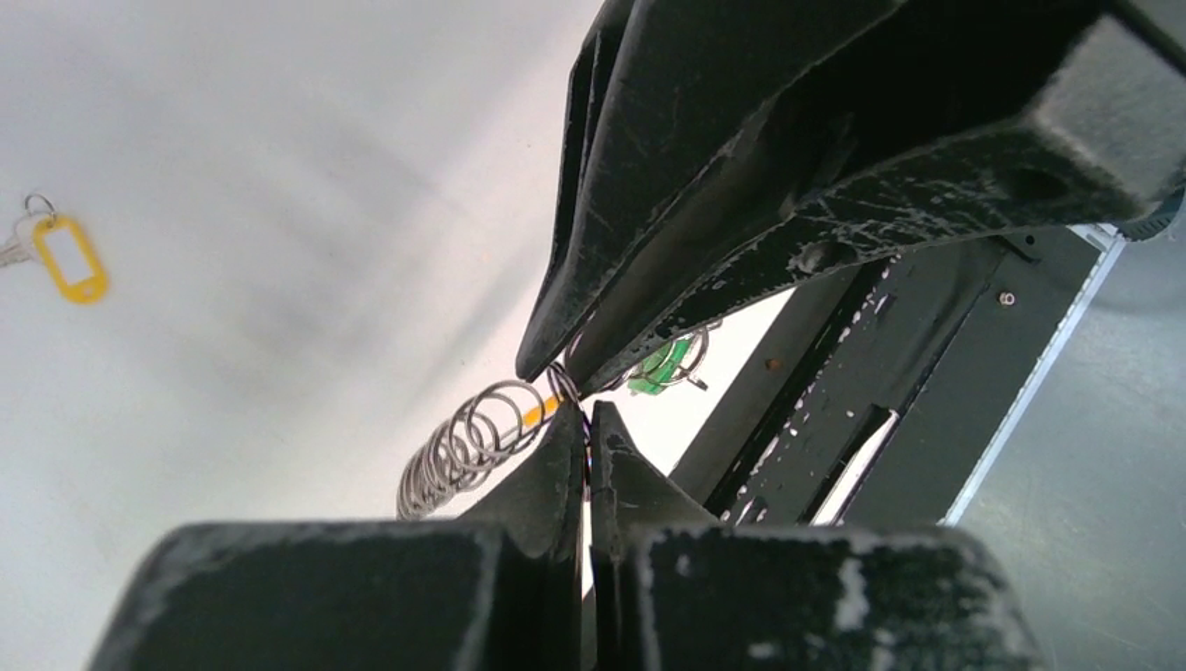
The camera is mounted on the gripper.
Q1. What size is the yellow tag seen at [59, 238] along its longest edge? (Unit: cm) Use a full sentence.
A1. The real-world length of the yellow tag seen at [59, 238] comes to approximately 5.1 cm.

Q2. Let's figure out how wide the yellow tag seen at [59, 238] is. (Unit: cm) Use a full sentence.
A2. The width of the yellow tag seen at [59, 238] is 2.5 cm.

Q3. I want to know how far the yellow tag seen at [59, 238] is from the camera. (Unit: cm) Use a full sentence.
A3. Relative to the camera, the yellow tag seen at [59, 238] sits at a depth of 31.7 cm.

